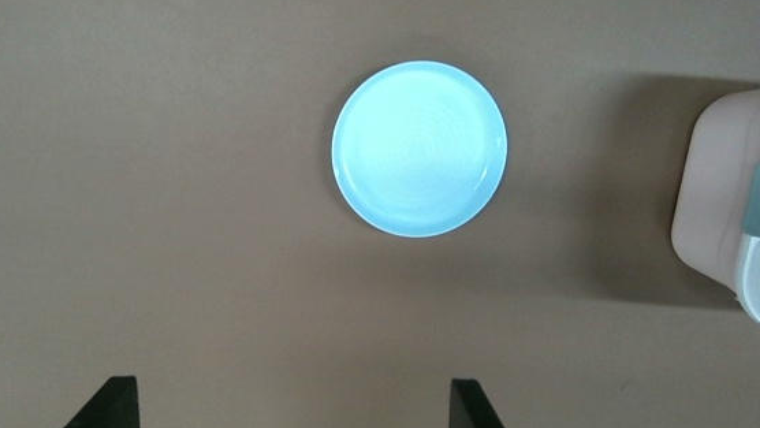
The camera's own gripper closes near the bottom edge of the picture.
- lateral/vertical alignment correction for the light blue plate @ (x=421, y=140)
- Slide 4.4 inches right and 3.9 inches up.
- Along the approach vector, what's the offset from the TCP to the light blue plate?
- About 16.5 inches.
